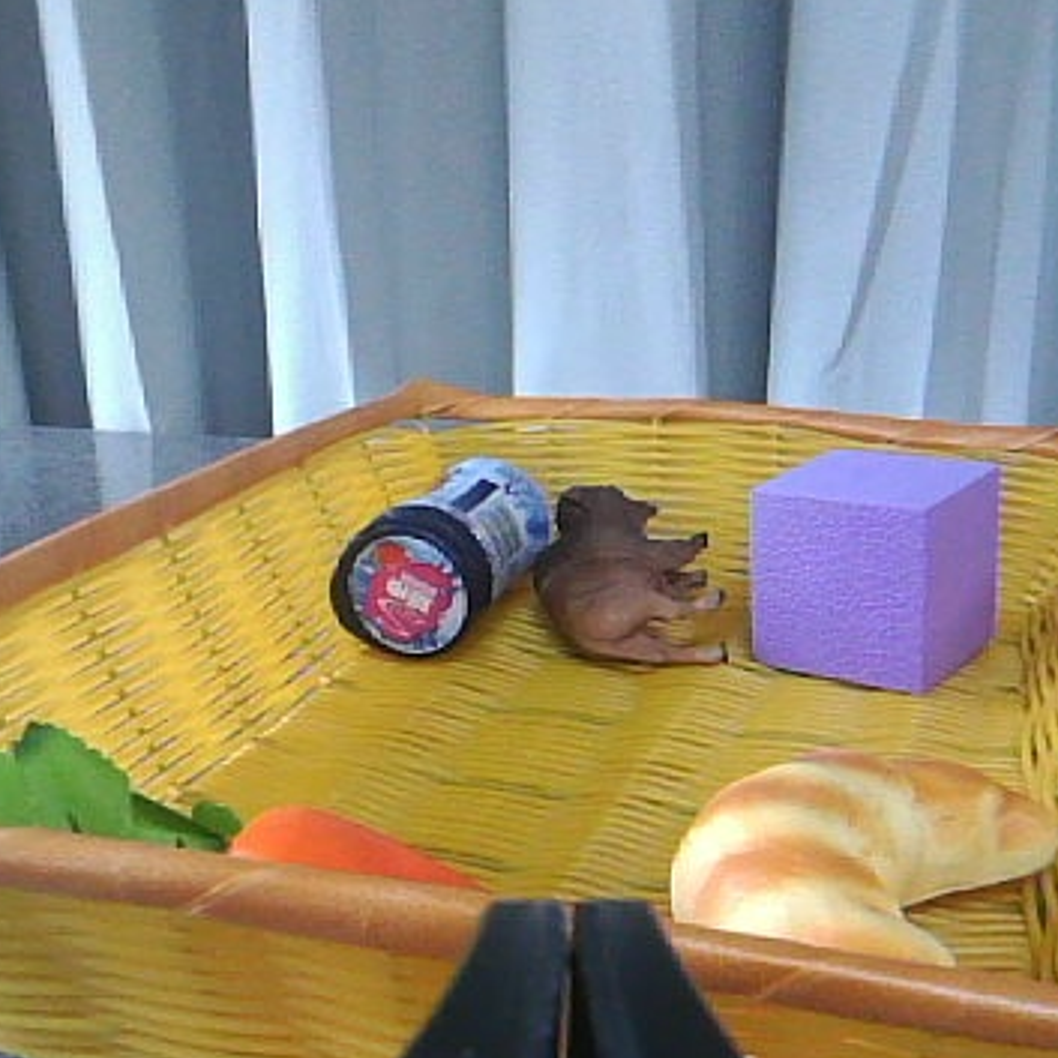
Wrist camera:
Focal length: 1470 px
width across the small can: 4.4 centimetres
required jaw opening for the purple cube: 8.0 centimetres
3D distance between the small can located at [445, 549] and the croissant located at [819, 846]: 20.2 centimetres
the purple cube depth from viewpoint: 44.9 centimetres
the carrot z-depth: 27.7 centimetres
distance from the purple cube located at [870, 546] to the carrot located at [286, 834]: 23.5 centimetres
